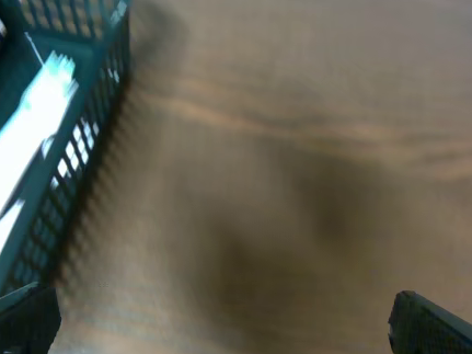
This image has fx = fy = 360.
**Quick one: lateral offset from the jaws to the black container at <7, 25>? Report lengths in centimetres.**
left by 17.8 cm

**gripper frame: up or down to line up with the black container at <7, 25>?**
up

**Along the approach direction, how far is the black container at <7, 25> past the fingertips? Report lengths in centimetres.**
24.6 cm

